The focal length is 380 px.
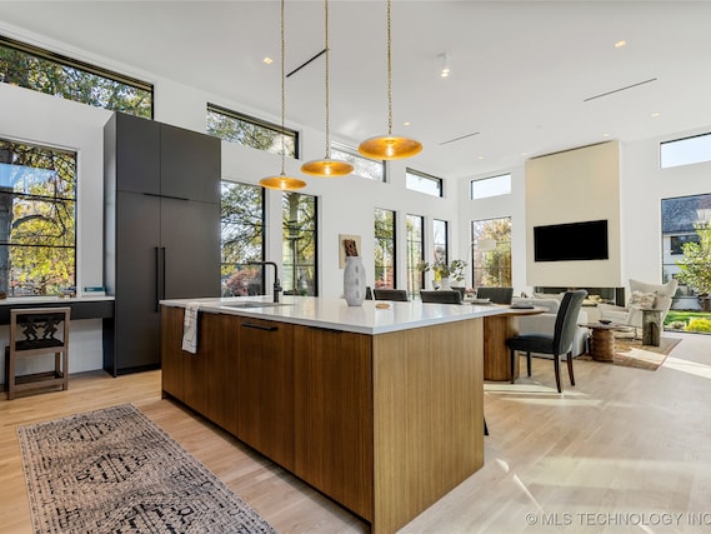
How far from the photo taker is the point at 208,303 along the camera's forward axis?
2813mm

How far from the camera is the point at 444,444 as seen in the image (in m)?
1.83

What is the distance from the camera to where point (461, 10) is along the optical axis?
11.9 ft

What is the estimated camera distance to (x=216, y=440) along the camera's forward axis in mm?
2435

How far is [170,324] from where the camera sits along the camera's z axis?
10.3 feet

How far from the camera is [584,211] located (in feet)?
25.1

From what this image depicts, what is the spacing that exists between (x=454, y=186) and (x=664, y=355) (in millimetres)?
6161

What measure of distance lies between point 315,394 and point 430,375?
21.1 inches

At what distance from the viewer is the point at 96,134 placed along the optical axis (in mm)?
4273

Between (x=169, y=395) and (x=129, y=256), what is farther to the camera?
(x=129, y=256)

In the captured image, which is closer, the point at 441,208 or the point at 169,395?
the point at 169,395

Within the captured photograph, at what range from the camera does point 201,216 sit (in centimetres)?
463

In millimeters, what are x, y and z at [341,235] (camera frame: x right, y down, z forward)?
(-257, -579, 6995)

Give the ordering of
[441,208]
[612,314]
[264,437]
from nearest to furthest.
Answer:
[264,437] → [612,314] → [441,208]

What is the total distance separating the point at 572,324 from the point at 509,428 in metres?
1.46

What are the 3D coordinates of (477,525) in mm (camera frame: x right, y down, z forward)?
(524, 1108, 1622)

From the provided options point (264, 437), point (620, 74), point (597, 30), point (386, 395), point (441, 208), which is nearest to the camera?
point (386, 395)

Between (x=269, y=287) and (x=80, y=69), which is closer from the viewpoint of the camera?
(x=80, y=69)

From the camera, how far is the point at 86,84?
170 inches

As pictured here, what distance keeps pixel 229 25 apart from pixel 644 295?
7.20 m

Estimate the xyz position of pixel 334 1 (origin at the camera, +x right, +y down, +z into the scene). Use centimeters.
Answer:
(-19, -241, 344)

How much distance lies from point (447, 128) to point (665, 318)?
5.00 meters

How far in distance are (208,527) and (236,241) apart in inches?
172
